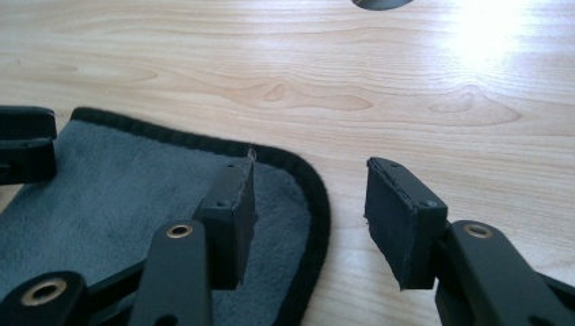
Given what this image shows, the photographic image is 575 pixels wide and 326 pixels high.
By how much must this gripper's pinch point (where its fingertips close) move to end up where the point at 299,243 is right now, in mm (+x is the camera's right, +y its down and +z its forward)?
(-3, 29, 18)

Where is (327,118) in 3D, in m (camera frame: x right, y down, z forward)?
(0.022, -0.024, 0.164)

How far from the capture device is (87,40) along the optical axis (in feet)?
0.946

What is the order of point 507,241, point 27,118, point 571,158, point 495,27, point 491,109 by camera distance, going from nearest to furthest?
point 507,241 < point 571,158 < point 491,109 < point 495,27 < point 27,118

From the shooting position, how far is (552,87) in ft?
0.454

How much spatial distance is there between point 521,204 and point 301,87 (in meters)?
0.123

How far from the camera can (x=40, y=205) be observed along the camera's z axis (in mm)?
173

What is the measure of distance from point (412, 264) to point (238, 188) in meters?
0.050

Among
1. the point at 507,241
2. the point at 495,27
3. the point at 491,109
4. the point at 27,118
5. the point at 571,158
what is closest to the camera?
the point at 507,241

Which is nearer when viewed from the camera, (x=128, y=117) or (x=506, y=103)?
(x=506, y=103)

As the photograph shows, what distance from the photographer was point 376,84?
0.167 meters

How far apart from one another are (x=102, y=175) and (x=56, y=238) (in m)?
0.040

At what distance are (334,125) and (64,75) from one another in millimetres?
258

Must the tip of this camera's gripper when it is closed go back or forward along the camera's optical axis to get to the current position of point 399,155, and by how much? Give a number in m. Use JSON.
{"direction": "forward", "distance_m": 0.029}

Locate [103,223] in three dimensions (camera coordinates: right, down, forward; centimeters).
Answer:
(-9.9, 3.3, 15.8)

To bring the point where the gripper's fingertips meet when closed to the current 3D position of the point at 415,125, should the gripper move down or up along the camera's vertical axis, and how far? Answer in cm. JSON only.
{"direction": "up", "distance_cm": 2.5}

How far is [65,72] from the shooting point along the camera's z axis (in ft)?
0.877

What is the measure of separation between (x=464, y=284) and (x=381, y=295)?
0.206ft

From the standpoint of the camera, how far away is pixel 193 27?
24.9cm

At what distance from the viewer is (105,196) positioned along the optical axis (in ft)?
0.546

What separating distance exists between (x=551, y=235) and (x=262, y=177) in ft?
0.384

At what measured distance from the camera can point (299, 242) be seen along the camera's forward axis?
0.428 ft

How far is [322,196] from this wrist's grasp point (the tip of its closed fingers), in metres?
0.028

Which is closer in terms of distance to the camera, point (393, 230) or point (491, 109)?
point (393, 230)

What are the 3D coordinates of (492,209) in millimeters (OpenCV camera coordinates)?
(84, 19, 119)

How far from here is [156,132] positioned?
179 mm

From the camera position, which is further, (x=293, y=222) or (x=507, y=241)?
(x=293, y=222)
